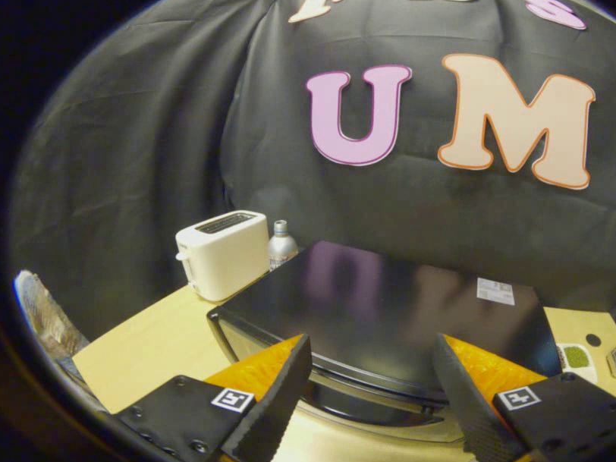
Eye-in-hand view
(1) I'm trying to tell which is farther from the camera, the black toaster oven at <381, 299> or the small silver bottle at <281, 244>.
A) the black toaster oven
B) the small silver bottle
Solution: B
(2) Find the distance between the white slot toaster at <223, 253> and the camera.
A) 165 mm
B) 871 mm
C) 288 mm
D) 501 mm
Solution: D
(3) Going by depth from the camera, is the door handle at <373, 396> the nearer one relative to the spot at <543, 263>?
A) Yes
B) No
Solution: A
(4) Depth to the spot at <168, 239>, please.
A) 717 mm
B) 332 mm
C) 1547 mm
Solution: A
